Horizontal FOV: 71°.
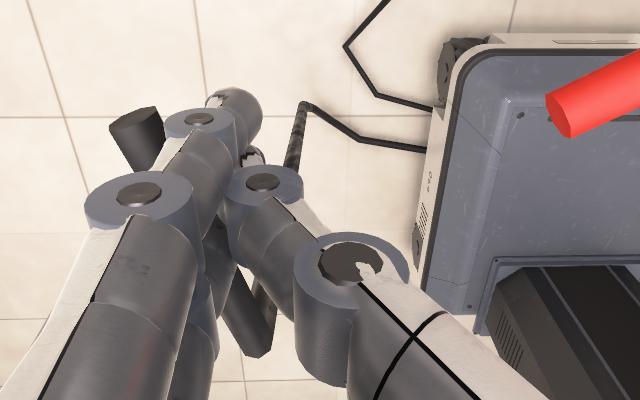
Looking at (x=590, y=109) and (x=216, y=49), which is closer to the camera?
(x=590, y=109)

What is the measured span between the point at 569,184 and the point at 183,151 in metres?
0.812

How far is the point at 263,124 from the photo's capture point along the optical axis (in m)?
0.968

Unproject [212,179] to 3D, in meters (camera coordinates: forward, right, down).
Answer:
(0.091, -0.022, -0.004)

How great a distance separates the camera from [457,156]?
793 millimetres

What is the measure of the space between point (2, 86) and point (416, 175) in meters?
0.888

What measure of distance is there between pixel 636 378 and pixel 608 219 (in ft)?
0.931

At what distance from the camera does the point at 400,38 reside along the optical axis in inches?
34.63

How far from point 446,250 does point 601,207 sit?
0.911 ft

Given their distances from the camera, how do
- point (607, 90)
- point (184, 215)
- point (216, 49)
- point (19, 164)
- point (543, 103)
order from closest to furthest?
point (184, 215) → point (607, 90) → point (543, 103) → point (216, 49) → point (19, 164)

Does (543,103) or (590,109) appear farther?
(543,103)

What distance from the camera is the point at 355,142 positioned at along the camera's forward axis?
39.29 inches

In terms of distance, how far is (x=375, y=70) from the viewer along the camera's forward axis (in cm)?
91.2

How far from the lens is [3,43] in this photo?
0.861 m

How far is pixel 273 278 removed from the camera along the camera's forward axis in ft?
0.277

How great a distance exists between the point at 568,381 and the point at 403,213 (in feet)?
1.732

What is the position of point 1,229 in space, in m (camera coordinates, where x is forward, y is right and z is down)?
(1.094, -0.771, 0.071)

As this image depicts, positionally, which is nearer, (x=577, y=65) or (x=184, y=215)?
(x=184, y=215)

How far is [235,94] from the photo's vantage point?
0.121 metres

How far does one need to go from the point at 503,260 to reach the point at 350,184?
1.231 ft

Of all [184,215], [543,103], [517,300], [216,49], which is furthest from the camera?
[216,49]

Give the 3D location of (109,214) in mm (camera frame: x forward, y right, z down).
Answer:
(72, -33, 2)

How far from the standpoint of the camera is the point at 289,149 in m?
0.442
